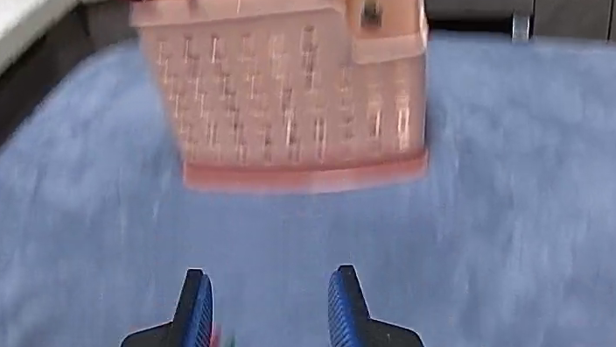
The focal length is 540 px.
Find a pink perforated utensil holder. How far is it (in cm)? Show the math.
Position in the image: (291, 81)
Opposite edges: (158, 86), (424, 66)
Apparent span = √((424 − 158)² + (86 − 66)²) = 267 px
Physical span ≈ 17.6 cm
Depth = focal length × physical span / apparent span = 540 × 17.6 / 267 = 35.6 cm
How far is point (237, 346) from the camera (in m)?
0.295
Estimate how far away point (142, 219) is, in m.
0.392
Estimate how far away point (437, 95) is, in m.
0.456
